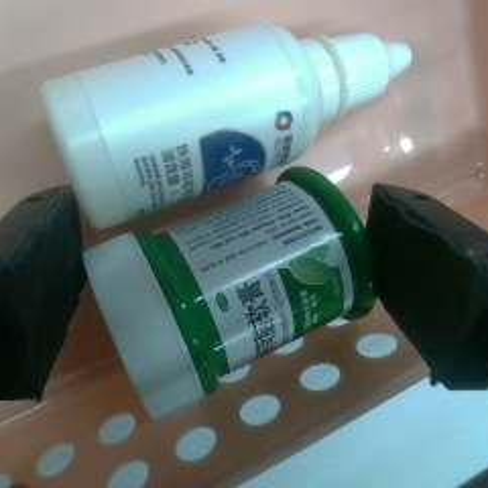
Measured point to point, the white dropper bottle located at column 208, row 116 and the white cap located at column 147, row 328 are 4.1 centimeters apart.
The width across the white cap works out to 1.2 centimeters.
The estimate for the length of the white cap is 3.7 centimeters.
